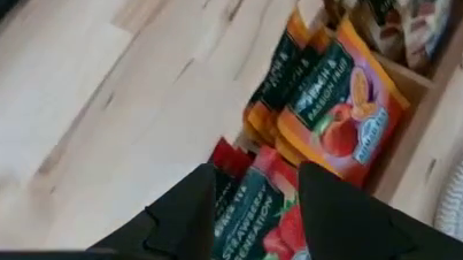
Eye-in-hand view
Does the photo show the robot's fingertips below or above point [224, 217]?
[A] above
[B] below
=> A
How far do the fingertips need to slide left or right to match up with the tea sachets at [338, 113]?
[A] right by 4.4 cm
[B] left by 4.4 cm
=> A
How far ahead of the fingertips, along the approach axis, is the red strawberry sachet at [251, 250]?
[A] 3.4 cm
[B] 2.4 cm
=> A
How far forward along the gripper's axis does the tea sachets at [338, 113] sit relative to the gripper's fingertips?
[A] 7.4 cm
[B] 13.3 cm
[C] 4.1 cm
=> A
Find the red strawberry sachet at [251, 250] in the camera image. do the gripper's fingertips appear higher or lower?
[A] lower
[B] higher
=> B
